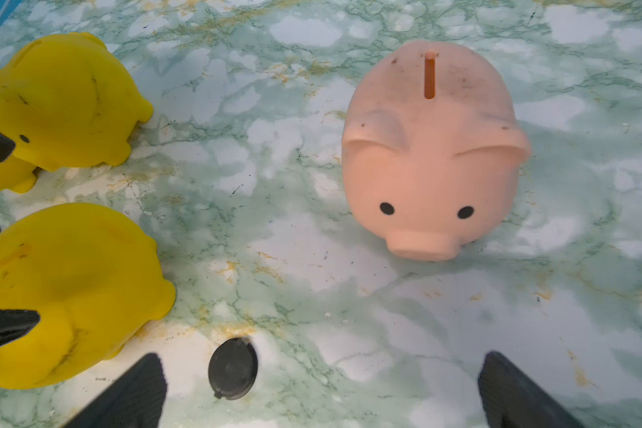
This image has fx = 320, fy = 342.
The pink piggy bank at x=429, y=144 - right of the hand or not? Yep.
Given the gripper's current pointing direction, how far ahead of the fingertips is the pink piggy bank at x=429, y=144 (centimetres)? About 7.9 centimetres.
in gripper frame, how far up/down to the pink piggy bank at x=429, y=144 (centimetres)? 3.7 centimetres up.
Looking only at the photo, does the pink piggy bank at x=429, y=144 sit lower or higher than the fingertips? Higher.
